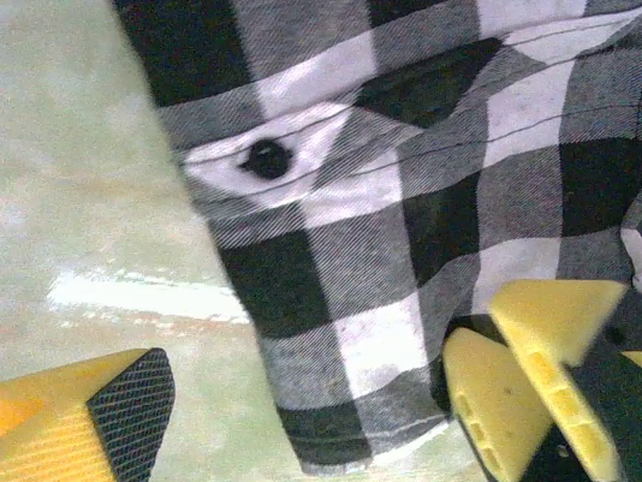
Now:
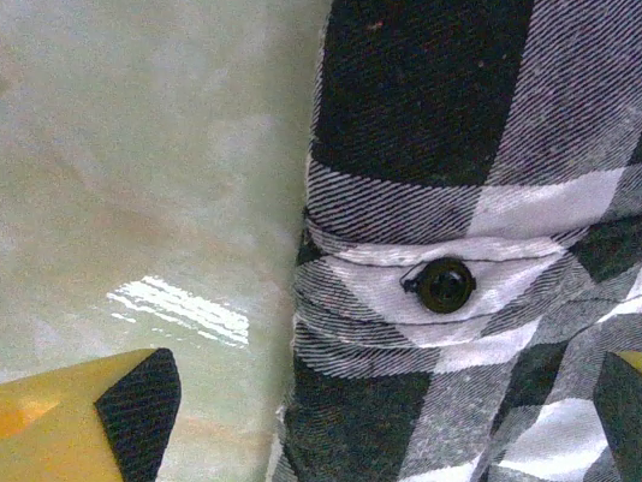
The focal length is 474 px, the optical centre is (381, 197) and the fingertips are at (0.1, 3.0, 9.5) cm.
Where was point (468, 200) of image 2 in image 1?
[249, 94]
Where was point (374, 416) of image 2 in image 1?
[279, 270]
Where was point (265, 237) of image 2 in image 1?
[175, 175]
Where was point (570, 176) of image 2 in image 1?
[312, 52]
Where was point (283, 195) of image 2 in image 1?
[166, 141]
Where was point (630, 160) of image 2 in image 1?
[373, 23]
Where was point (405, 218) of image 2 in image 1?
[214, 121]
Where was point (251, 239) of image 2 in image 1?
[169, 180]
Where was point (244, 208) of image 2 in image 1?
[152, 159]
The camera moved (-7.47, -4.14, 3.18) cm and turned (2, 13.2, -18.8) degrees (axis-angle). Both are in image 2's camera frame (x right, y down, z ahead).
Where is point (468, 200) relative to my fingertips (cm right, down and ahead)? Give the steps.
In image 1: (249, 94)
Lens distortion: small
Without the rotation = (249, 94) rotated by (-2, -13.2, 18.8) degrees = (168, 44)
Disparity in x = 168 - 468 = -300 px
Pixels from centre = 168 - 381 = -213 px
Depth = (focal length * move right - pixels from centre * move ahead) / disparity = (474 * (-7.47) - (-213) * 3.18) / (-300) = (-3540.78 - (-677.34)) / (-300) = -2863.44 / (-300) = 9.5 cm
Right of the camera = (x - centre x) * depth / focal length = (468 - 381) * 9.5 / 474 = 1.7 cm
Down from the camera = (y - centre y) * depth / focal length = (200 - 197) * 9.5 / 474 = 0.1 cm
From the fingertips = (right, down, depth) - fingertips = (1.7, 0.1, 9.5) - (0.1, 3.0, 9.5) = (1.6, -2.9, 0.0) cm
Would closing now pinch that exact spot? no
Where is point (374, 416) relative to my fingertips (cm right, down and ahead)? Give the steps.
In image 1: (279, 270)
Lens distortion: small
Without the rotation = (279, 270) rotated by (-2, -13.2, 18.8) degrees = (134, 235)
Disparity in x = 134 - 374 = -240 px
Pixels from centre = 134 - 381 = -247 px
Depth = (focal length * move right - pixels from centre * move ahead) / disparity = (474 * (-7.47) - (-247) * 3.18) / (-240) = (-3540.78 - (-785.46)) / (-240) = -2755.32 / (-240) = 11.5 cm
Right of the camera = (x - centre x) * depth / focal length = (374 - 381) * 11.5 / 474 = -0.2 cm
Down from the camera = (y - centre y) * depth / focal length = (416 - 197) * 11.5 / 474 = 5.3 cm
From the fingertips = (right, down, depth) - fingertips = (-0.2, 5.3, 11.5) - (0.1, 3.0, 9.5) = (-0.3, 2.3, 2.0) cm
Would closing now pinch that exact spot? no
